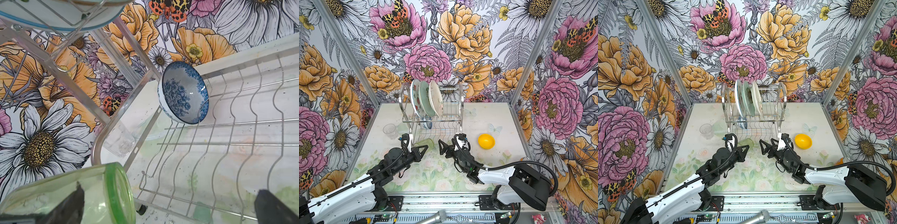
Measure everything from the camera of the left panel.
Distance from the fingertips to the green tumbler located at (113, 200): 8.5 centimetres.
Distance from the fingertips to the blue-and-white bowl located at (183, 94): 29.8 centimetres.
